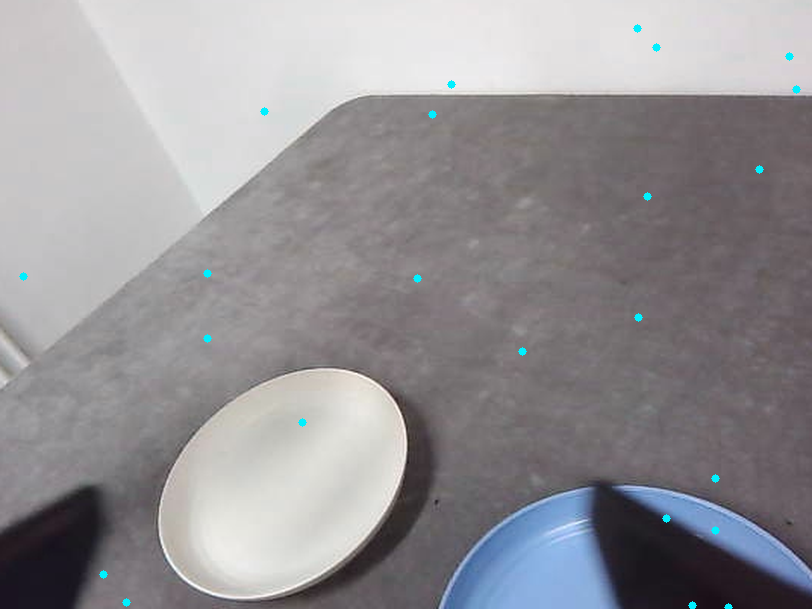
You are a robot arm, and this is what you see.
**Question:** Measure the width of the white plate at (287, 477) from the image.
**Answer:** 199 mm

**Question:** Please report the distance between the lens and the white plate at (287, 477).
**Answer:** 530 mm

